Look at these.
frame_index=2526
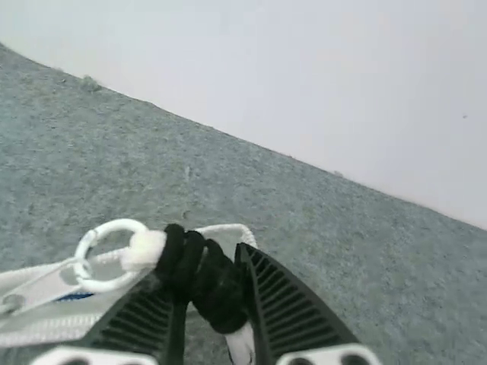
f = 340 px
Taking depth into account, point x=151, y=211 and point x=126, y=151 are 0.12 m apart.
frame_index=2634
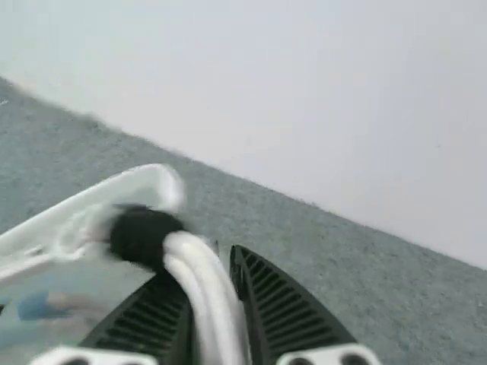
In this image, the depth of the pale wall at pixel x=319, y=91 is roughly 0.47 m.
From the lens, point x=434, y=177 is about 0.47 m away.
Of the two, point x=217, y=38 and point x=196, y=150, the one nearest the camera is point x=217, y=38.
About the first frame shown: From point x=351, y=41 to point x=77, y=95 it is 0.42 m.
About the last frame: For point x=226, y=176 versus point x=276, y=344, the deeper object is point x=226, y=176.
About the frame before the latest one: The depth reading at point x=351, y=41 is 0.41 m.
